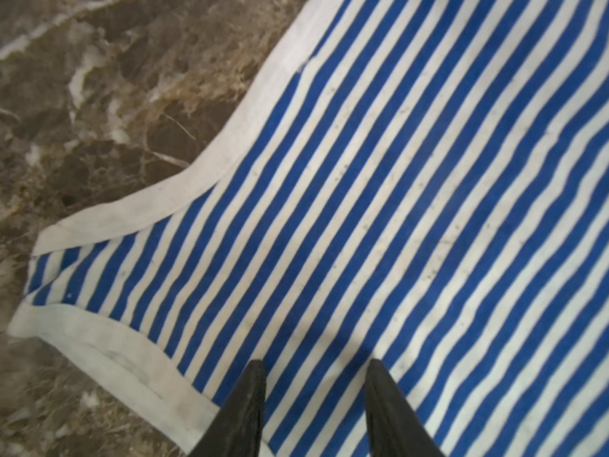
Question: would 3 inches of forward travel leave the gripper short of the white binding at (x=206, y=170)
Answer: No

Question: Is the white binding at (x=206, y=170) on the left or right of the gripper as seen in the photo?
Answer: left

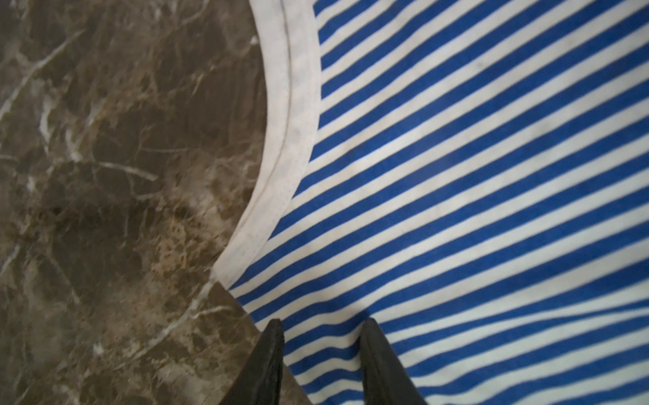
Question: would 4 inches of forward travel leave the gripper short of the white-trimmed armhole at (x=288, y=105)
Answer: No

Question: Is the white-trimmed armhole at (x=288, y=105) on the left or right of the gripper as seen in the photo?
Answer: left

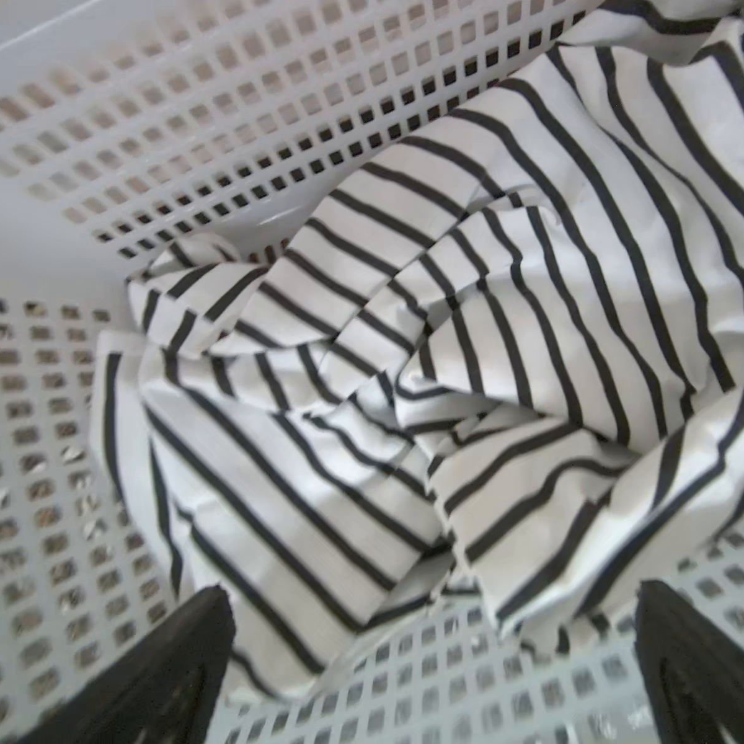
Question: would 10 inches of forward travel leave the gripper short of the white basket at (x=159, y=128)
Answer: No

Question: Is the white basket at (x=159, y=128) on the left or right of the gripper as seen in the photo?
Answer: left

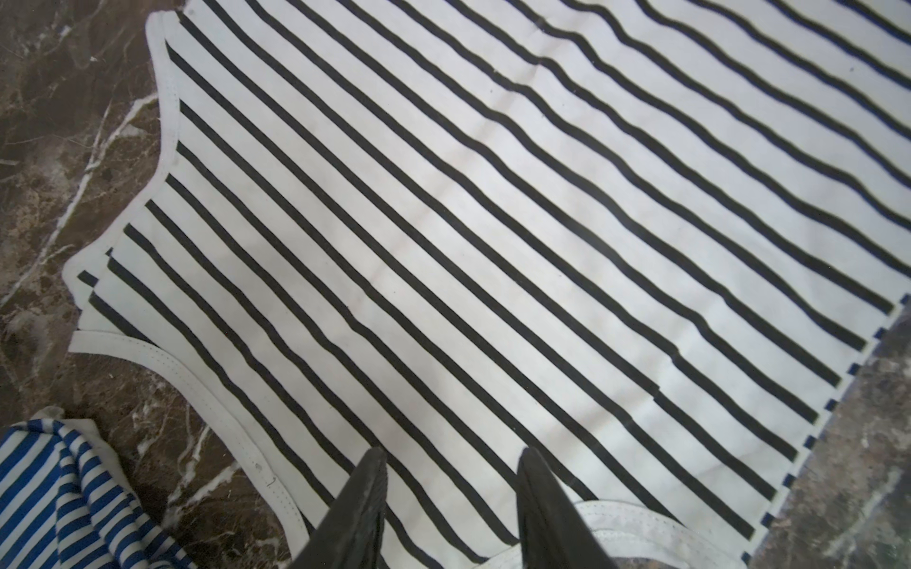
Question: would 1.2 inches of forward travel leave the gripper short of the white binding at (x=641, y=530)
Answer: No

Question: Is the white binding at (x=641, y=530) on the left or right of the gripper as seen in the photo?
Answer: right

